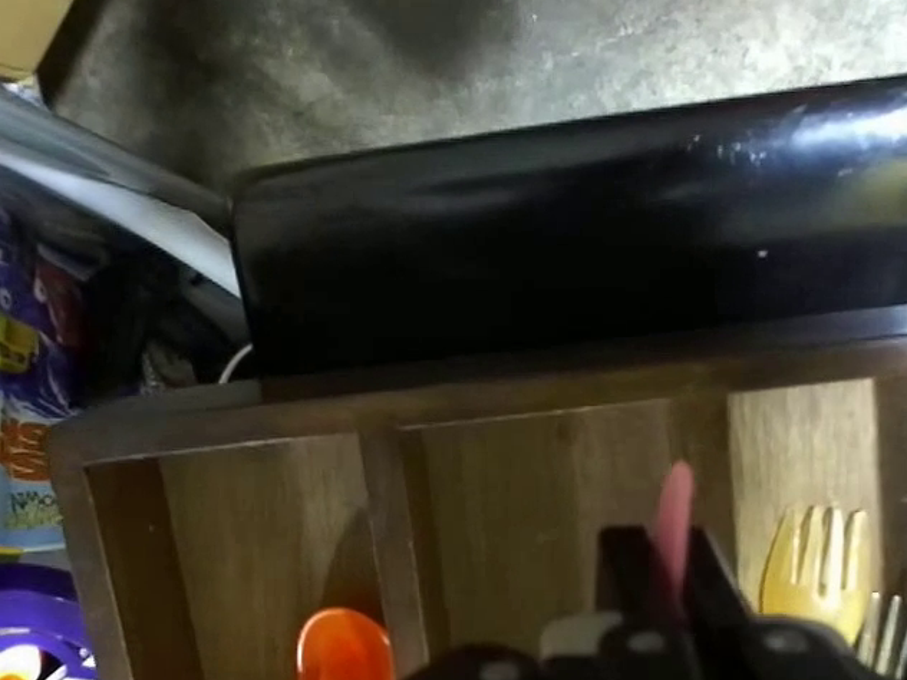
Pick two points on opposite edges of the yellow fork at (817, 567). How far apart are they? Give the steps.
Physical size ~ 2.5 cm
Opposite edges: (770, 555), (867, 580)
Size in pixels = sqrt((867 - 770)**2 + (580 - 555)**2) = 100 px
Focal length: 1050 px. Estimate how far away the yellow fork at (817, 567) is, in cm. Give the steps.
Depth = focal length * physical size / size in pixels = 1050 * 2.5 / 100 = 26.2 cm
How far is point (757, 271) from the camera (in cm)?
25.8
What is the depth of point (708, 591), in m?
0.146
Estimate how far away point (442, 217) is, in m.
0.258
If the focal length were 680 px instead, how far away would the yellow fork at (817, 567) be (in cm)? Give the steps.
Depth = focal length * physical size / size in pixels = 680 * 2.5 / 100 = 17.0 cm
